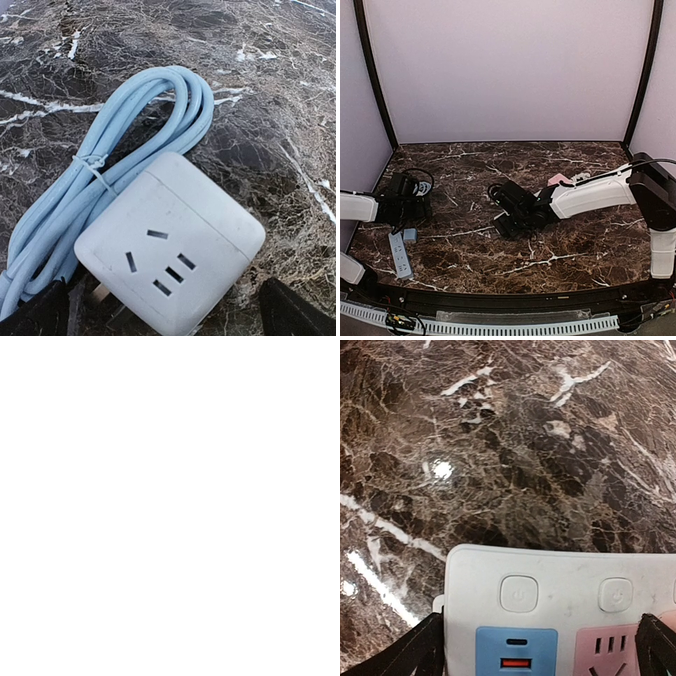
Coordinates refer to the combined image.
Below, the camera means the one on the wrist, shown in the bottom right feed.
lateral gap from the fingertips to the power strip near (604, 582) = 2.5 centimetres right
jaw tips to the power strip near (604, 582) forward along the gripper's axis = 0.8 centimetres
